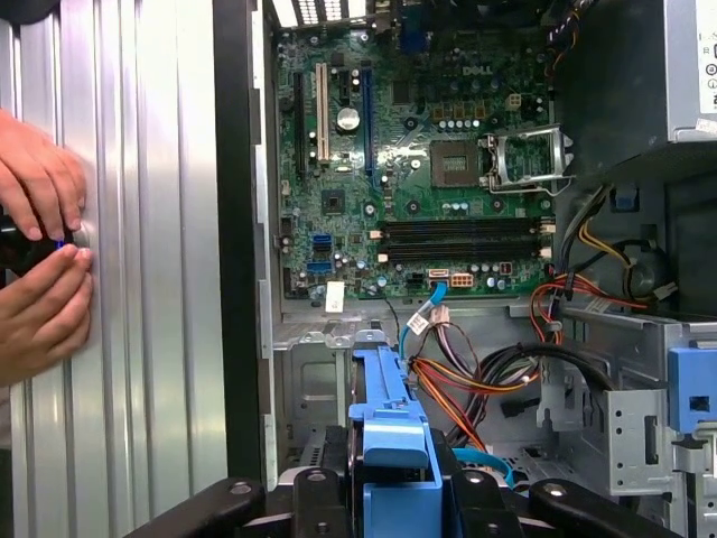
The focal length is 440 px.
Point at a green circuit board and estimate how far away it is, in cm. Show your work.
Position in the image: (421, 109)
Edges: (413, 54), (416, 294)
Span in the image = sqrt((416 - 413)**2 + (294 - 54)**2) = 240 px
Physical span ~ 21.7 cm
Distance from the camera = focal length * physical span / span in the image = 440 * 21.7 / 240 = 39.8 cm
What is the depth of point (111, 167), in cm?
42.2
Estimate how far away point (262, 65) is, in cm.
25.0
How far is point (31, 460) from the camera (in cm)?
42.4
